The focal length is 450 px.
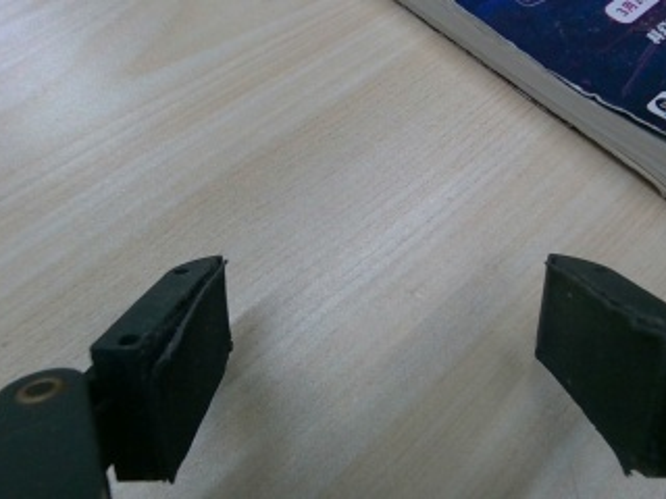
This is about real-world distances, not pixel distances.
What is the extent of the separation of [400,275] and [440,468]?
47 millimetres

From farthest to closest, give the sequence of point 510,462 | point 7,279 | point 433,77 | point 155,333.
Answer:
point 433,77, point 7,279, point 510,462, point 155,333

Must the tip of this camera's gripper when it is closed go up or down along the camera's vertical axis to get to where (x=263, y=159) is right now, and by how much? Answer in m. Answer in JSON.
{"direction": "up", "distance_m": 0.035}

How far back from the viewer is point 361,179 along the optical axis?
0.133 m

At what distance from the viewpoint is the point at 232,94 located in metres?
0.147

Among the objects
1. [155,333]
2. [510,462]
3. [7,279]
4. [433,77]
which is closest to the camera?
[155,333]

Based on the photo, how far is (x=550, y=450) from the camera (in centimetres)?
10.2

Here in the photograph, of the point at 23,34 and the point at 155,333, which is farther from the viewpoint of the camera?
the point at 23,34

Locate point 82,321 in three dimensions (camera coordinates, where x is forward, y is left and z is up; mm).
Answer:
(116, 63, -18)

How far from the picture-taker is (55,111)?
0.145m

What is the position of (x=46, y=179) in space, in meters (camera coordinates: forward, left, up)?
(0.134, 0.083, 0.020)

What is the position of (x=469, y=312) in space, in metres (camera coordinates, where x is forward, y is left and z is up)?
(0.116, -0.035, -0.016)

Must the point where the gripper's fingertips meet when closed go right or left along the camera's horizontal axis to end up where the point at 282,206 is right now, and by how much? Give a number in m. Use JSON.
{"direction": "left", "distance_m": 0.028}

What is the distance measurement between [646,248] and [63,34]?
0.199 m

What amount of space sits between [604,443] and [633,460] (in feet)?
0.135

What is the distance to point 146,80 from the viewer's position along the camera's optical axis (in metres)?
0.150

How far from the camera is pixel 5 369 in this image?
4.40 inches

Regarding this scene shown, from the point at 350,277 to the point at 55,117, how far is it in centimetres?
10.6

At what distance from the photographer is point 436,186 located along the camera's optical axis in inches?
5.18

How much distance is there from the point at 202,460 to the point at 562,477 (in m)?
0.081

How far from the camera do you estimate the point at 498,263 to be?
0.121 metres

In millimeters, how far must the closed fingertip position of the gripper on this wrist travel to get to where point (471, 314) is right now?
24

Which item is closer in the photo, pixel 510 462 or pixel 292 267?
pixel 510 462

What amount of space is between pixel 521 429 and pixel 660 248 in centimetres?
6.6

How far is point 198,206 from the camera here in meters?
0.130

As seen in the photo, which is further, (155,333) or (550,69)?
(550,69)

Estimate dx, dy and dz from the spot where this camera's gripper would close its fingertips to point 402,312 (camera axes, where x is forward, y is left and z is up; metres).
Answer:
(0.003, -0.004, -0.009)
